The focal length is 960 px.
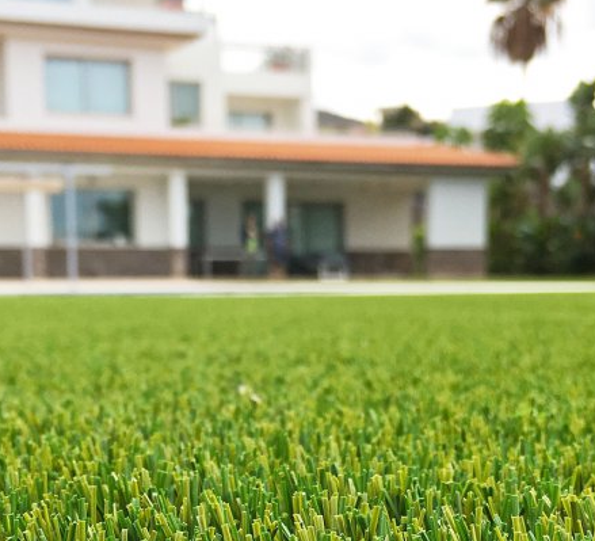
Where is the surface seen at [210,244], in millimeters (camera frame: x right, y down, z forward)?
(-2539, -750, 28030)

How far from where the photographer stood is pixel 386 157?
2698 cm

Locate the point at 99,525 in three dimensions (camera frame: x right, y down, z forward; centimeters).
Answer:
(-27, 35, 129)

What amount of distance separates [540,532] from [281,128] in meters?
31.6

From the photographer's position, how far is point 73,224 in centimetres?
2265

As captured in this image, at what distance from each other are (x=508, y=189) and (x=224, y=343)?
2709 centimetres

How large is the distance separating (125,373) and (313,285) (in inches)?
660

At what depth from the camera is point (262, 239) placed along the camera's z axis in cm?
2788

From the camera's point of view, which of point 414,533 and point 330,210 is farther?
point 330,210

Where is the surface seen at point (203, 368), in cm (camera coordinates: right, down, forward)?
(-38, 40, 386)

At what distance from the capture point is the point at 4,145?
74.1 feet

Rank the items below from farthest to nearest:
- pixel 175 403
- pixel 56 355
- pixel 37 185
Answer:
pixel 37 185 > pixel 56 355 > pixel 175 403

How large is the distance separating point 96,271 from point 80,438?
23121mm

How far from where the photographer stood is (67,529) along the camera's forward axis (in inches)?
51.3

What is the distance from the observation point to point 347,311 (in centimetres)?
943

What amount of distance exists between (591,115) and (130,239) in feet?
47.2

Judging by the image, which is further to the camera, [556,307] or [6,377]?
[556,307]

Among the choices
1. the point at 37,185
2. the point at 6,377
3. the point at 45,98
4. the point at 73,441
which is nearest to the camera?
the point at 73,441

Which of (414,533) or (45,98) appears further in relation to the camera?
(45,98)

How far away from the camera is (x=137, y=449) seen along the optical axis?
78.1 inches

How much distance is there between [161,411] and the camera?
8.55ft

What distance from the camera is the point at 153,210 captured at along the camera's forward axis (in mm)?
25766

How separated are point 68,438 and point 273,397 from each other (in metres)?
0.84
